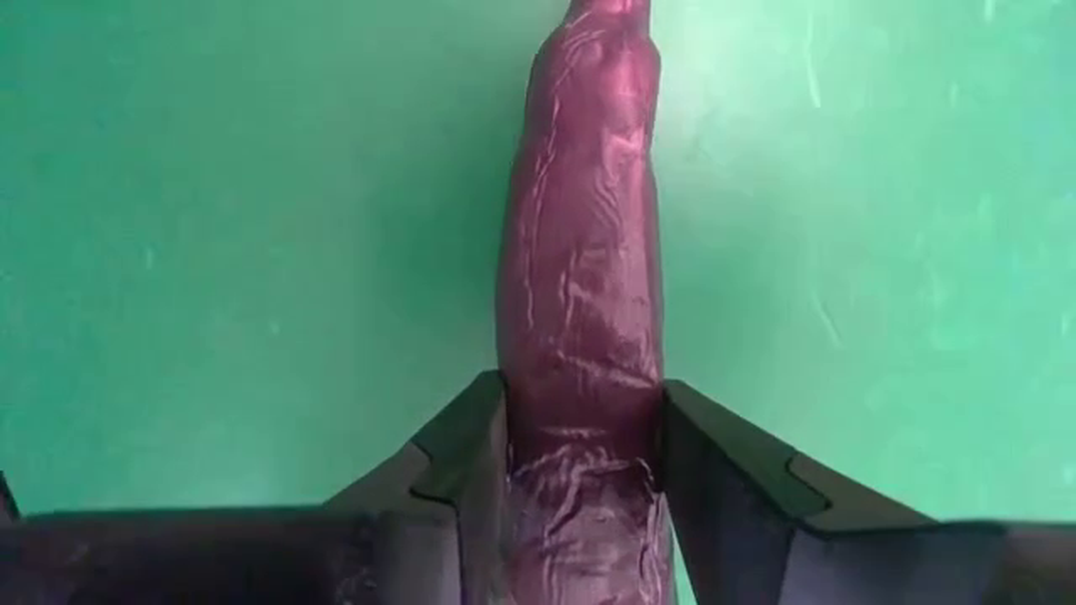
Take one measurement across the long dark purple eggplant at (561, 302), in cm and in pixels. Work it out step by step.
Physical span ≈ 2.9 cm
Edge pixels: (496, 304), (659, 301)
Span in the image = √((659 − 496)² + (304 − 301)²) = 163 px
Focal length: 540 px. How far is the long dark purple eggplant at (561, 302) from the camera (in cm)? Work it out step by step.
Depth = focal length × physical span ÷ span in the image = 540 × 2.9 ÷ 163 = 9.6 cm
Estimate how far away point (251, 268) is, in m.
0.138
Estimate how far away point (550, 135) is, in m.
0.095
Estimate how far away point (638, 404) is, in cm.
9.4
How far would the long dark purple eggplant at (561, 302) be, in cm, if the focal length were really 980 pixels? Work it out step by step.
Depth = focal length × physical span ÷ span in the image = 980 × 2.9 ÷ 163 = 17.4 cm
